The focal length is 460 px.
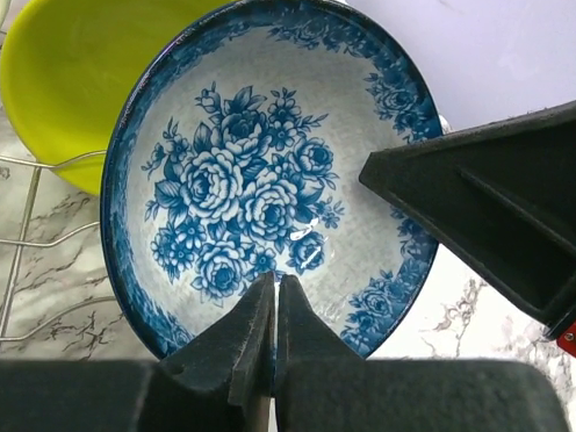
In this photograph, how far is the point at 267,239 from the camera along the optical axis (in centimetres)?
17.8

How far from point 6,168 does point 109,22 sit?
110mm

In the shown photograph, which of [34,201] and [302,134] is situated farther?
[34,201]

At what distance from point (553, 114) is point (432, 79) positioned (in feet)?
1.545

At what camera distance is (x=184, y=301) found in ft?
0.494

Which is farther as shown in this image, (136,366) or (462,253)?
(462,253)

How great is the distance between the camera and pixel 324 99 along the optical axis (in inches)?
6.42

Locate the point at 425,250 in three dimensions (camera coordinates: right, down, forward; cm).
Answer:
(5.2, 1.3, 17.0)

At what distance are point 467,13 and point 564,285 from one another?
478 mm

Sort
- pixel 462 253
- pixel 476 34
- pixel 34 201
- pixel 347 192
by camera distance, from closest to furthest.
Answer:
pixel 462 253 → pixel 347 192 → pixel 34 201 → pixel 476 34

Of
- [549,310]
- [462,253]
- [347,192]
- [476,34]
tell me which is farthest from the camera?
[476,34]

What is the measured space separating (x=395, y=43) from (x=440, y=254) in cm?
27.5

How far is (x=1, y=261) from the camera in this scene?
210 mm

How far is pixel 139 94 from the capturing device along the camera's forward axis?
12.0cm

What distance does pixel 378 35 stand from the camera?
0.140 metres

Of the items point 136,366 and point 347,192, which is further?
point 347,192

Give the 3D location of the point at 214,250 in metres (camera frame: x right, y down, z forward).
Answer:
(-0.027, 0.013, 0.166)

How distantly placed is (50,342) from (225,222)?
103 millimetres

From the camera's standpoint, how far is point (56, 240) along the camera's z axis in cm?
22.7

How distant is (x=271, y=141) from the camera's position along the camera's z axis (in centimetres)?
17.0

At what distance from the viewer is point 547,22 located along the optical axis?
46.8 cm

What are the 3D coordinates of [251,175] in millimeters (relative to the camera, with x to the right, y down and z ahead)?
(-14, -15, 172)

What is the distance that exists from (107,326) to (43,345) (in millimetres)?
28
